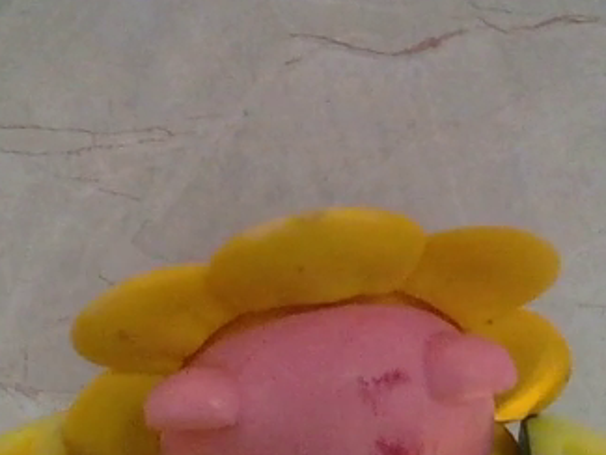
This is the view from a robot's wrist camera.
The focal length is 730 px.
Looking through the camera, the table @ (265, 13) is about 12.4 centimeters away.
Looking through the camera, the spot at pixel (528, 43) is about 12.3 centimeters away.
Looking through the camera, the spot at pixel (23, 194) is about 12.4 centimeters away.
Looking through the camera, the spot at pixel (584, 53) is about 12.3 centimeters away.
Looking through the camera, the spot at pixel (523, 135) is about 12.2 centimeters away.
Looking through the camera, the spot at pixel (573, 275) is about 12.2 centimeters away.
